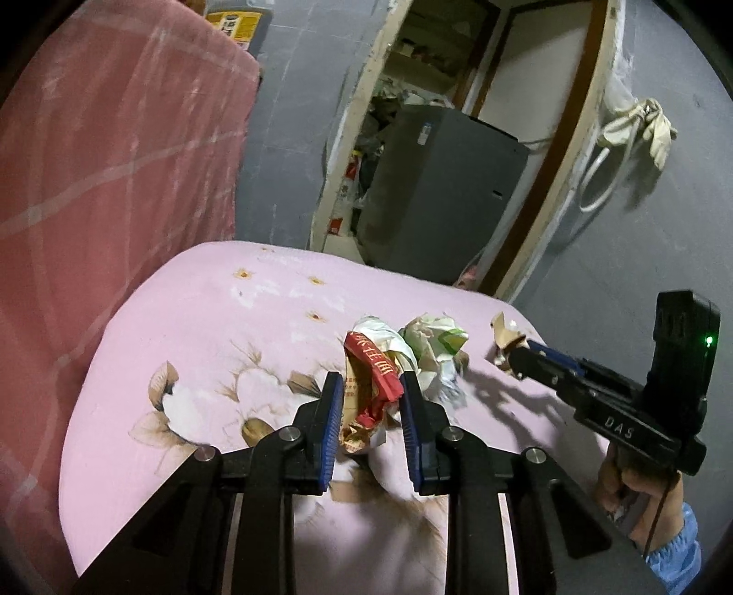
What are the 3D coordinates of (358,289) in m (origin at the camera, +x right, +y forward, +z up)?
(-0.009, 0.277, 0.018)

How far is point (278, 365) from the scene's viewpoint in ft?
0.561

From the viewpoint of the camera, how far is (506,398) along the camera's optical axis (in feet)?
0.694

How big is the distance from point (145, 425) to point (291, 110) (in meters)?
0.621

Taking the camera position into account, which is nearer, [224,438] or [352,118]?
[224,438]

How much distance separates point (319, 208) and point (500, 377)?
57.7 centimetres

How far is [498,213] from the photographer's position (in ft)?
3.809

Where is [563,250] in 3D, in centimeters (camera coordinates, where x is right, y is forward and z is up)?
(71.6, 83.6, 21.5)

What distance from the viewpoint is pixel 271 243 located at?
67.5 centimetres

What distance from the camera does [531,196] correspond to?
837 mm

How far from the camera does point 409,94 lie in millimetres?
1425

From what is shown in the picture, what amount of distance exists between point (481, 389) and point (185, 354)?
0.720 feet

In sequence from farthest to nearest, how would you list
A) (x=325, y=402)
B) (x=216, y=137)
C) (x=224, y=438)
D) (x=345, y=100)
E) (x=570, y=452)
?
(x=345, y=100), (x=216, y=137), (x=570, y=452), (x=224, y=438), (x=325, y=402)

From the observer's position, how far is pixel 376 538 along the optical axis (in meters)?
0.098

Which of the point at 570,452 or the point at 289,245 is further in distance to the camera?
the point at 289,245

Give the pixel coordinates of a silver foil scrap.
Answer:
[446,382]

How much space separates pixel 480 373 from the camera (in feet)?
0.756

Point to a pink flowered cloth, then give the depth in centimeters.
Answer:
(206, 329), 16.6 centimeters

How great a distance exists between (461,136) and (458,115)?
8.9 centimetres
